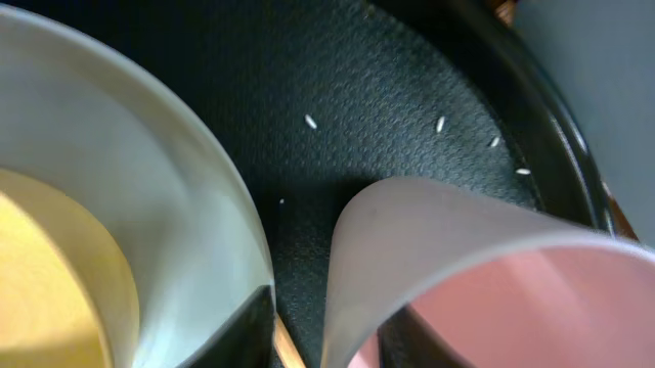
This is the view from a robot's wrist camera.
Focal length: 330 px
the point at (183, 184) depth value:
12.9 cm
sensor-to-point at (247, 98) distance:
14.0 cm
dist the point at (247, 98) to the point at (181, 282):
7.9 cm
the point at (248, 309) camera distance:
7.6 cm
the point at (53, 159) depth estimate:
11.9 cm
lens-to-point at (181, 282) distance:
13.0 cm
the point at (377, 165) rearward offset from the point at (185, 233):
2.2 cm
